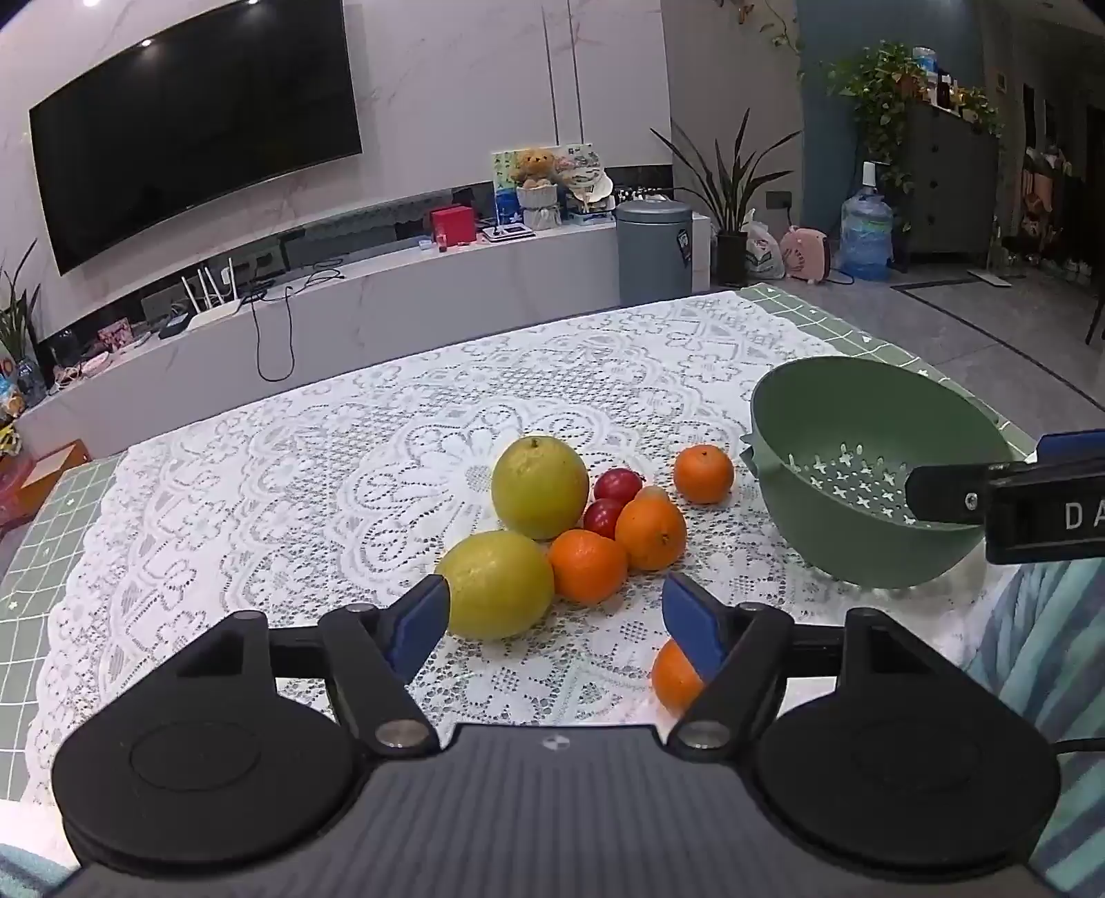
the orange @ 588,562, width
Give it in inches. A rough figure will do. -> approximately 2 in
